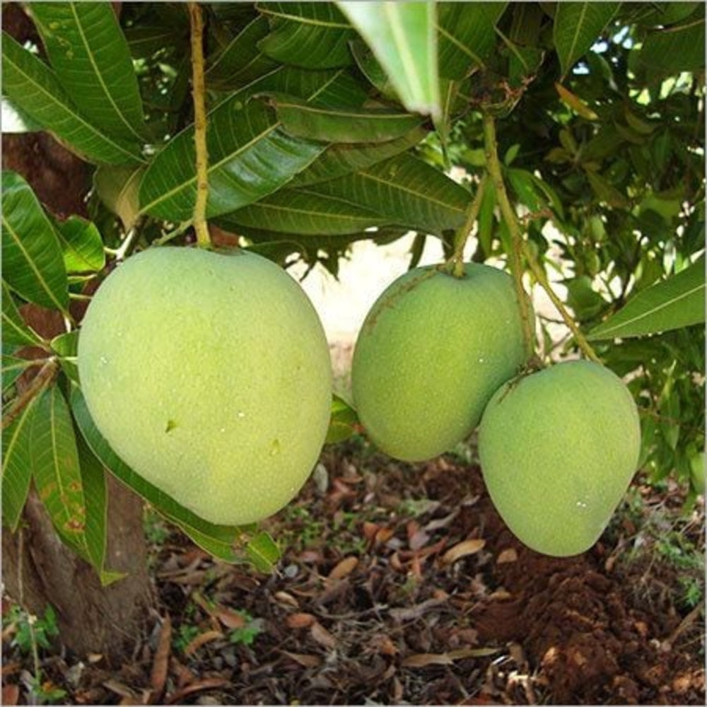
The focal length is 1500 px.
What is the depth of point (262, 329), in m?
0.632
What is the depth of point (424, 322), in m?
0.741
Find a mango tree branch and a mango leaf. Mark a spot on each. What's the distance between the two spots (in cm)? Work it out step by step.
Mango tree branch: at (524, 247), depth ≈ 74.8 cm
Mango leaf: at (236, 150), depth ≈ 72.4 cm
Difference in the image plane ≈ 14.9 cm
Depth difference = 74.8 - 72.4 = 2.4 cm
Distance = √(difference in the image plane² + depth difference²) = √(14.9² + 2.4²) = 15.1 cm
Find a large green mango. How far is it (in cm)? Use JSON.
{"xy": [208, 379], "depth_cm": 62.2}
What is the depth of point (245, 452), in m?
0.634
